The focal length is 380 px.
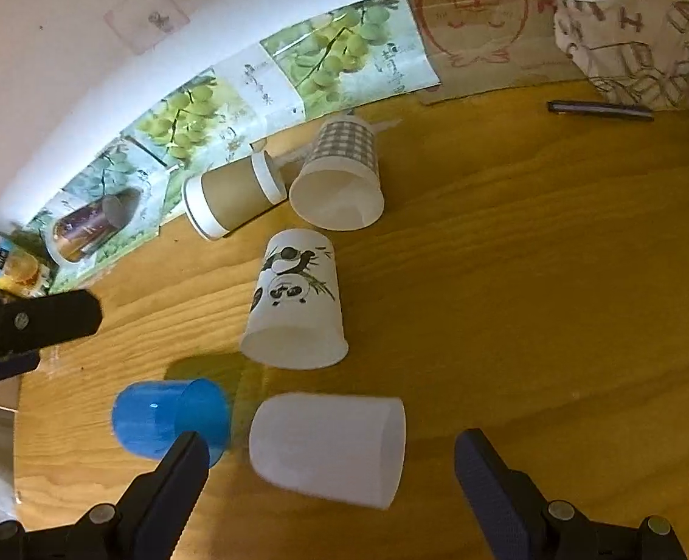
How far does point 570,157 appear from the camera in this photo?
0.869ft

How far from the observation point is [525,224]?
0.258 meters

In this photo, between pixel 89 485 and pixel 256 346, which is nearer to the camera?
pixel 256 346

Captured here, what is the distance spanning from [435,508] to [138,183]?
53.4 centimetres

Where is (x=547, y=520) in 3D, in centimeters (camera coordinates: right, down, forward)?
(4.7, 5.2, 6.3)

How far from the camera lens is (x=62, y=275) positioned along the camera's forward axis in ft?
1.699

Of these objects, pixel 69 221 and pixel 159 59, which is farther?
pixel 69 221

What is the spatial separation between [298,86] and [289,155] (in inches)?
3.72

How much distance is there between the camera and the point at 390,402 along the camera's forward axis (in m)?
0.200

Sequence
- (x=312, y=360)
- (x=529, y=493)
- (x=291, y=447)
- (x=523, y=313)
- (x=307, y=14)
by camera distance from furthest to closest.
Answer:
(x=307, y=14)
(x=312, y=360)
(x=523, y=313)
(x=291, y=447)
(x=529, y=493)

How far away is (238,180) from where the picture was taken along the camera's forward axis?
31.5 cm

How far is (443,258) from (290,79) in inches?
10.84

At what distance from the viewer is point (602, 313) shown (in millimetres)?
211

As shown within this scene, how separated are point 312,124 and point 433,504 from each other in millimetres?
379

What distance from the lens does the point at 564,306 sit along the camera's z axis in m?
0.223

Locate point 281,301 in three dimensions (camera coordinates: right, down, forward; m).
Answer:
(-0.038, 0.013, 0.228)

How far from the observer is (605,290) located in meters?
0.215

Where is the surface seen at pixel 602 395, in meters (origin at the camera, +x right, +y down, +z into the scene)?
(0.166, 0.067, 0.190)

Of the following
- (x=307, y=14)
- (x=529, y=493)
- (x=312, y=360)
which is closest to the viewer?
(x=529, y=493)

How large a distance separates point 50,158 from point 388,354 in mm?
510

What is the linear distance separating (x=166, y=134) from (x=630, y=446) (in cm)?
55.8

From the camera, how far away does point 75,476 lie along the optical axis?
1.091ft

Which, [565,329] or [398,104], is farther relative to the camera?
[398,104]
